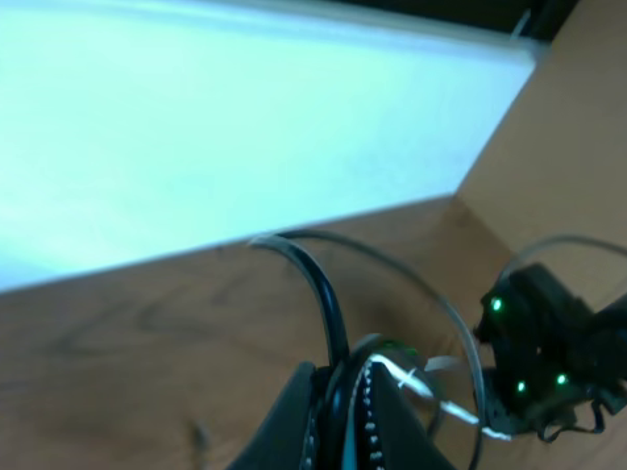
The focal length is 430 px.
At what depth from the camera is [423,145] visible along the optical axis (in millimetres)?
856

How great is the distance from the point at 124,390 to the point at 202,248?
255 mm

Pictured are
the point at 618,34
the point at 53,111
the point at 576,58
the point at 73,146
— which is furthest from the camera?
the point at 576,58

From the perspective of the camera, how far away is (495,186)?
1004mm

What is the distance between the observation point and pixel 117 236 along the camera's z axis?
599 mm

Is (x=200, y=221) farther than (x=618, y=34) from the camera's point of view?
No

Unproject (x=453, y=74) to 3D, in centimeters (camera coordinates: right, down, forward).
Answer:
(25.1, -28.7, 74.7)

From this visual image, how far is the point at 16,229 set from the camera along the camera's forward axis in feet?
1.683

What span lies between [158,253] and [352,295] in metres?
0.318

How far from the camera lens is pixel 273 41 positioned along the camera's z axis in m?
0.516

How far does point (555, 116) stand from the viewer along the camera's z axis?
0.877 metres

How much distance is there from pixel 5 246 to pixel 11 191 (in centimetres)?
8.1

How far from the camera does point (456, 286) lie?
83.4 cm

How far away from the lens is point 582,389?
335mm

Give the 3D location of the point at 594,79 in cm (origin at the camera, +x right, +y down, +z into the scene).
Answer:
(55.8, -30.9, 80.4)

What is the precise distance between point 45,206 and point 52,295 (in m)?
0.133

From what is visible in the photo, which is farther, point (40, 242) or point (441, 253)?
point (441, 253)

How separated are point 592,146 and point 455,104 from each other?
0.299m

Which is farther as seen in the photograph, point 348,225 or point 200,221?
point 348,225

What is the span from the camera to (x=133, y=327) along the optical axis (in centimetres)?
57.7

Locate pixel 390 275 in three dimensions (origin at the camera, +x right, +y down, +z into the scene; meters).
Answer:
(0.146, 0.077, 0.799)

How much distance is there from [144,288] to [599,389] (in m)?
0.556

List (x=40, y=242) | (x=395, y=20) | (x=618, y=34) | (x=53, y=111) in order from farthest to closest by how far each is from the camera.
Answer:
(x=618, y=34)
(x=395, y=20)
(x=40, y=242)
(x=53, y=111)
